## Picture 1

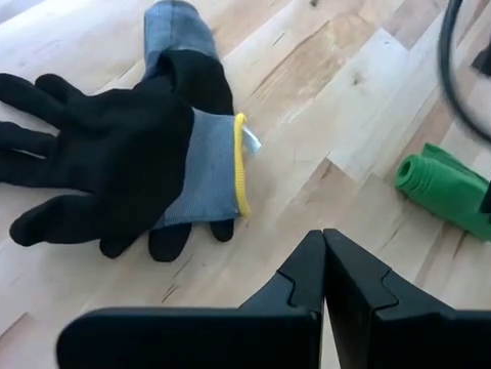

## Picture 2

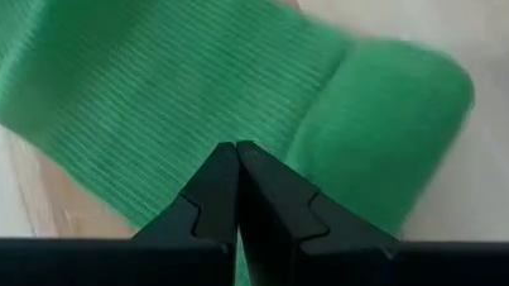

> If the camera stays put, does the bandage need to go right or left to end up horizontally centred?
right
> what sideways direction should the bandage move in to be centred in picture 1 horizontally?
left
